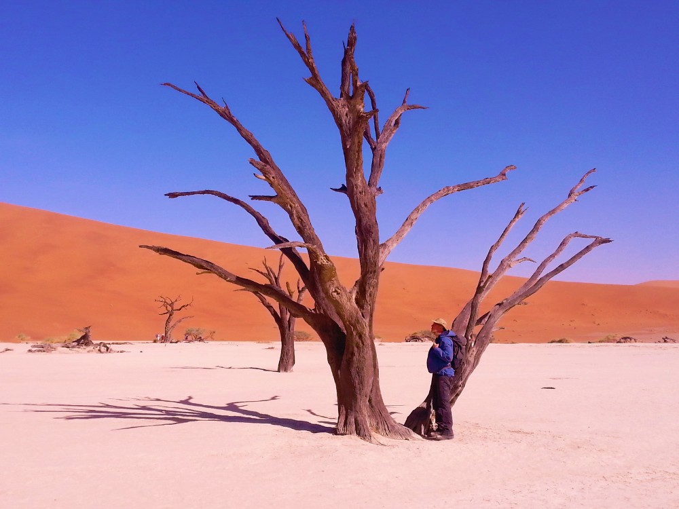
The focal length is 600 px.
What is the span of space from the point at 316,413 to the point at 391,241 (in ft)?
10.5

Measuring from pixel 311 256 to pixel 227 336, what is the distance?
3531cm

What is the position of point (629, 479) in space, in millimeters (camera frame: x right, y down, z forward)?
(2506, 1943, 5211)

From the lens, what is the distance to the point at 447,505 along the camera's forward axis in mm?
4332

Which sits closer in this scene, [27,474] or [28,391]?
[27,474]

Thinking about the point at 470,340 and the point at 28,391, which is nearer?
the point at 470,340

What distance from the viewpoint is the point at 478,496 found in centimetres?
459

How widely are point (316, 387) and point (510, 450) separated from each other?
636cm

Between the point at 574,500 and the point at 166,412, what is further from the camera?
the point at 166,412

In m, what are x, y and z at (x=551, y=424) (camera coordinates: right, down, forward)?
(2.80, 2.25, 7.97)

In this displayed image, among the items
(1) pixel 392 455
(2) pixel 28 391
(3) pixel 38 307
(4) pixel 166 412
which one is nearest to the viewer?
(1) pixel 392 455

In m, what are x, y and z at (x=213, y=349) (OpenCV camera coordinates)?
(-5.17, 3.91, 24.77)

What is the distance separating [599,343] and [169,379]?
23819mm

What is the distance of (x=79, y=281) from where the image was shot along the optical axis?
5012 cm

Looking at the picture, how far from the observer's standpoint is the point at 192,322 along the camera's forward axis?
44.6 meters

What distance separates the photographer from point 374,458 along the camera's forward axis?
18.6 feet

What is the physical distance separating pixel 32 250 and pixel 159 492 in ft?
197

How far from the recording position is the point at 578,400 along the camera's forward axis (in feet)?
33.9

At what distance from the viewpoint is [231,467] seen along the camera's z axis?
5332mm

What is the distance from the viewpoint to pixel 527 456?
6.00 m

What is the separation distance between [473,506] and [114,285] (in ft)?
168

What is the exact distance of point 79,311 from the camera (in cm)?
4078

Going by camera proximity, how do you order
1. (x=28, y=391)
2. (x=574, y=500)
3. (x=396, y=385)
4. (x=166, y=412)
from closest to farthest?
1. (x=574, y=500)
2. (x=166, y=412)
3. (x=28, y=391)
4. (x=396, y=385)
